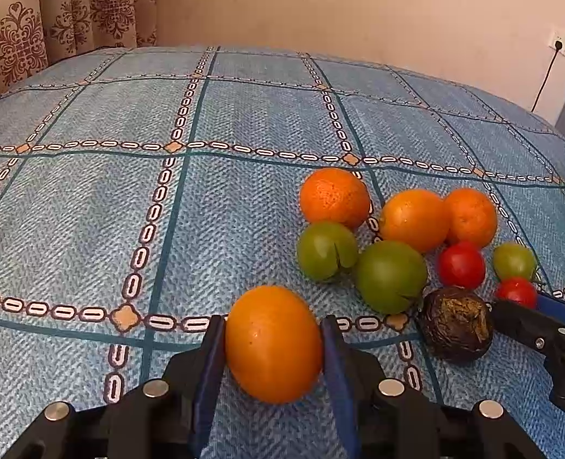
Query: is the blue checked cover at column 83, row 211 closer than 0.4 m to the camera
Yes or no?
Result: yes
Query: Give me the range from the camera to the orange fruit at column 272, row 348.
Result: 0.11 m
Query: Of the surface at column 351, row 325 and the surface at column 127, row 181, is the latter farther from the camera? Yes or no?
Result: yes
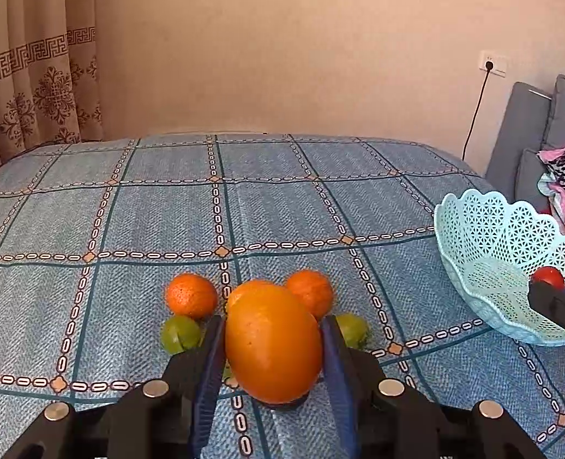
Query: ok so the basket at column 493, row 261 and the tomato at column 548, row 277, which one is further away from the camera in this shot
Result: the basket
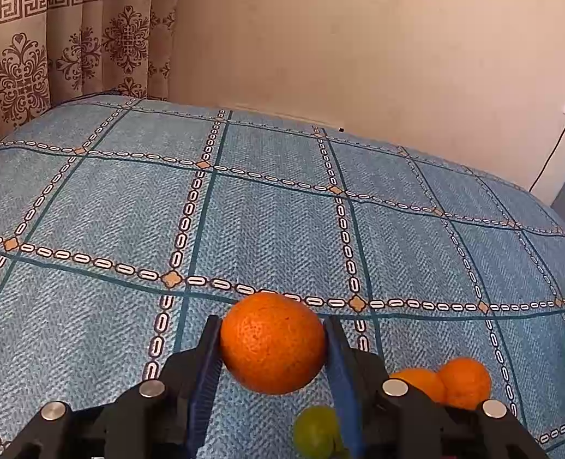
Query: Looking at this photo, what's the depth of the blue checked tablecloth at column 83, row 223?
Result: 0.22 m
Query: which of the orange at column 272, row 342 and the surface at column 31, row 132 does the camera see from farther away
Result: the surface at column 31, row 132
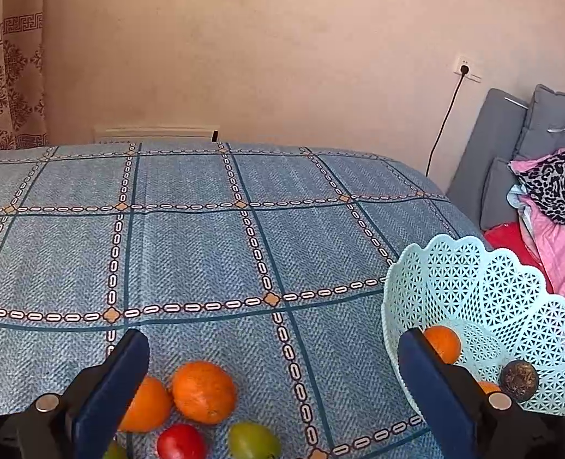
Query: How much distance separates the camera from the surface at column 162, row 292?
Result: 0.25 m
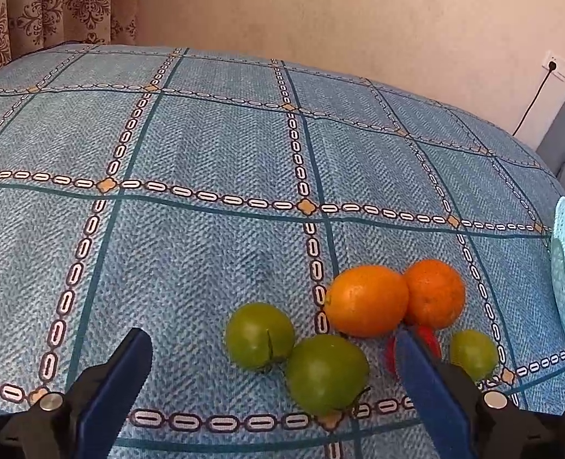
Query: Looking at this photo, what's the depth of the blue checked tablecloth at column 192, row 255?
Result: 0.17 m
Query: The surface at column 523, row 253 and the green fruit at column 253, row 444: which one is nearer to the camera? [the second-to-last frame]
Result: the green fruit at column 253, row 444
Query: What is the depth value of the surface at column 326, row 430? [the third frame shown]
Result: 0.14 m
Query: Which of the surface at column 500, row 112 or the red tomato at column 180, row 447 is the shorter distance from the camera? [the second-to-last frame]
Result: the red tomato at column 180, row 447
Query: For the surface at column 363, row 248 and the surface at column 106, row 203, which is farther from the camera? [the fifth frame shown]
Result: the surface at column 363, row 248
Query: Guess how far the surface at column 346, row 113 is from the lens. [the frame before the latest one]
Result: 1.19 m
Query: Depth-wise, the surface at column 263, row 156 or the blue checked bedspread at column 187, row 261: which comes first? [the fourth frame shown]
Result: the blue checked bedspread at column 187, row 261
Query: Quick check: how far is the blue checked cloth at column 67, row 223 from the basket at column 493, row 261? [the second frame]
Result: 0.48 m
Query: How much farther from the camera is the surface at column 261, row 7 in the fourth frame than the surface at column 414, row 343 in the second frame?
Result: 0.62 m
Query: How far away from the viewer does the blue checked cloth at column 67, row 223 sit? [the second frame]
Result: 0.31 m
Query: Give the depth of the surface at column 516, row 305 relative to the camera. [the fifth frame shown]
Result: 0.21 m
